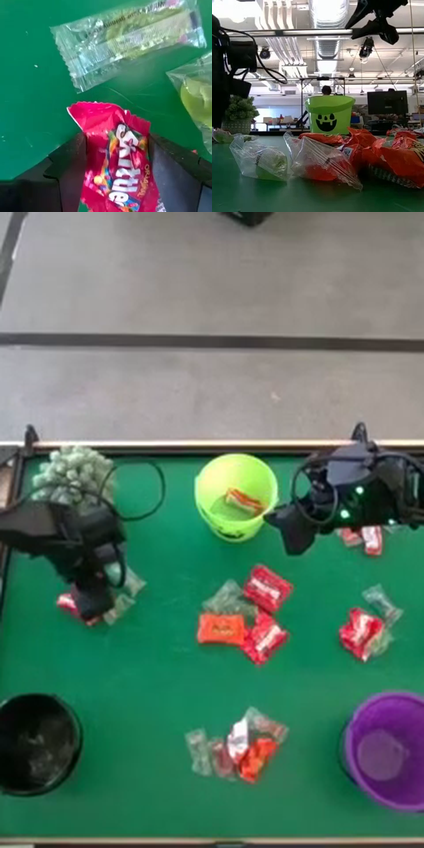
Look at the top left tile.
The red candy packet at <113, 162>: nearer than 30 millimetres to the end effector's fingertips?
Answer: yep
